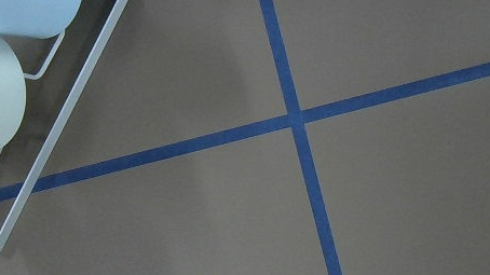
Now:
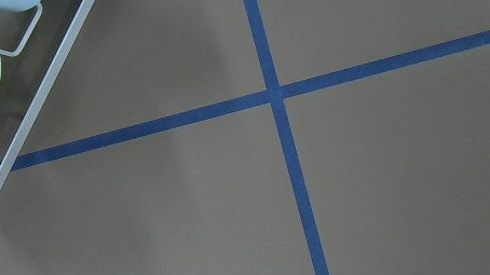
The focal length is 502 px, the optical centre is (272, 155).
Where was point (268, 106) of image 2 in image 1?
[288, 130]
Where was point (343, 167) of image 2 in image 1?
[364, 193]
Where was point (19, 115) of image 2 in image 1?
[41, 139]
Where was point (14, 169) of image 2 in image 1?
[34, 192]
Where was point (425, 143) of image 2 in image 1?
[448, 170]
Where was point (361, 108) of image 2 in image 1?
[382, 133]
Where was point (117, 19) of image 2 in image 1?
[138, 43]
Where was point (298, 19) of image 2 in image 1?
[320, 44]
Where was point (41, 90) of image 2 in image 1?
[63, 113]
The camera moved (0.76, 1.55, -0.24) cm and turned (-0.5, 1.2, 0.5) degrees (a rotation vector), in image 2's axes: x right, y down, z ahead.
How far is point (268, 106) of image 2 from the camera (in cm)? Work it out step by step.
Match in image 1: (288, 130)
Lens distortion: small
With the camera's turn undone = (288, 130) rotated by (0.5, -1.2, -0.5) degrees = (277, 126)
Shift in y = 126 - 106 = 20 px
Pixels from centre = 126 - 155 = -29 px
Depth = (focal length · move down - pixels from centre · move ahead) / shift = (502 · 1.55 - (-29) · (-0.24)) / 20 = (778.1 - 6.96) / 20 = 771.14 / 20 = 38.6 cm
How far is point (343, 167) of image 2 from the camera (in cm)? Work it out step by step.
Match in image 1: (364, 193)
Lens distortion: small
With the camera's turn undone = (364, 193) rotated by (0.5, -1.2, -0.5) degrees = (353, 188)
Shift in y = 188 - 167 = 21 px
Pixels from centre = 188 - 155 = 33 px
Depth = (focal length · move down - pixels from centre · move ahead) / shift = (502 · 1.55 - 33 · (-0.24)) / 21 = (778.1 - (-7.92)) / 21 = 786.02 / 21 = 37.4 cm
